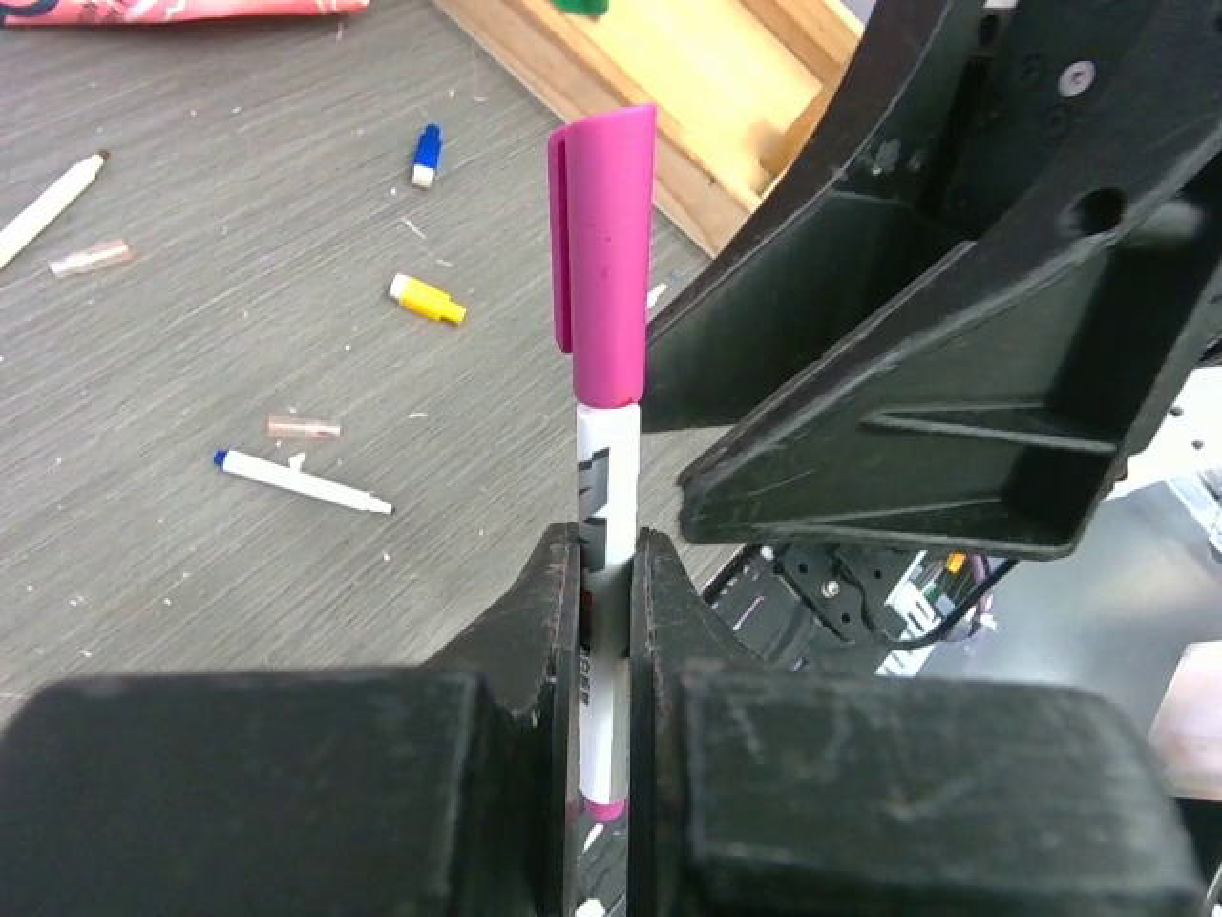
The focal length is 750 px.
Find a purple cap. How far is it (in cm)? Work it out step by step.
Position in the image: (600, 157)
Edge pixels: (590, 405), (603, 115)
Span in pixels = sqrt((603 - 590)**2 + (405 - 115)**2) = 290 px
True span ~ 4.0 cm
Depth = focal length * true span / span in pixels = 750 * 4.0 / 290 = 10.3 cm
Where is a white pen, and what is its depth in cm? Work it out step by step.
Position in the image: (235, 463)
Edge pixels: (214, 456), (390, 508)
Span in pixels = sqrt((390 - 214)**2 + (508 - 456)**2) = 184 px
True span ~ 8.3 cm
Depth = focal length * true span / span in pixels = 750 * 8.3 / 184 = 33.8 cm
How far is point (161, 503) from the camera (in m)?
0.335
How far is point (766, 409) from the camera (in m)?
0.128
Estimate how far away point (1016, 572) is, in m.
0.526
